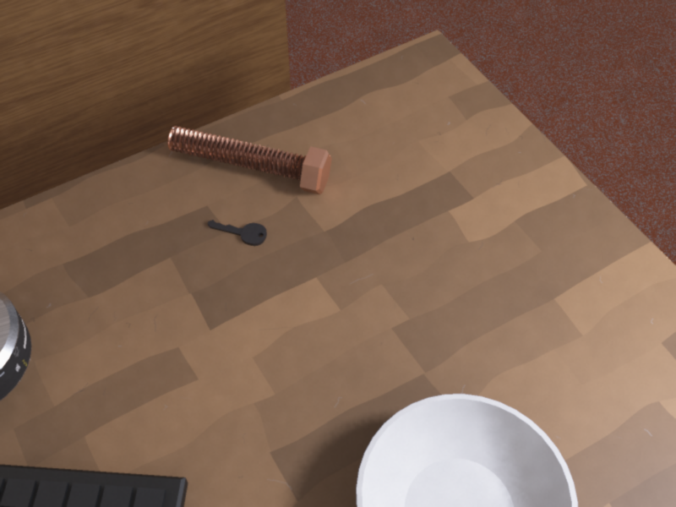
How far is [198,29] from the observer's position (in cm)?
99.4

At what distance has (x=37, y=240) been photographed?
0.583 m

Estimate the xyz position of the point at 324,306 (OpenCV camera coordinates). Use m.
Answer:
(-0.010, 0.036, 0.552)

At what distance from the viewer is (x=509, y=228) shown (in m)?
0.590

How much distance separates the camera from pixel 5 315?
0.506 meters

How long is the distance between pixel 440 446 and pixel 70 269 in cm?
28.6

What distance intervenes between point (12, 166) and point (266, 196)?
1.729 ft

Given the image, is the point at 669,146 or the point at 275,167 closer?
the point at 275,167

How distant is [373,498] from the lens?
0.455 meters

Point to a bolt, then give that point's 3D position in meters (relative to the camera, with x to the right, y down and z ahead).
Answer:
(255, 157), at (-0.062, -0.072, 0.599)

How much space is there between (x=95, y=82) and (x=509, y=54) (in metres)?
1.280

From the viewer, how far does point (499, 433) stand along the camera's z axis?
480 mm

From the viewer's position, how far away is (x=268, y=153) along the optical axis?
602 mm

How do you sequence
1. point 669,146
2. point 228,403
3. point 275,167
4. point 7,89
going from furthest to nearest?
point 669,146 > point 7,89 > point 275,167 > point 228,403

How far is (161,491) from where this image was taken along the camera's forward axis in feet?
1.512

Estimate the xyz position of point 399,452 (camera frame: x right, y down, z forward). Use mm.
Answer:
(36, 118, 476)

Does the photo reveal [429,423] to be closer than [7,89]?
Yes

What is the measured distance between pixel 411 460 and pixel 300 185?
0.719 feet
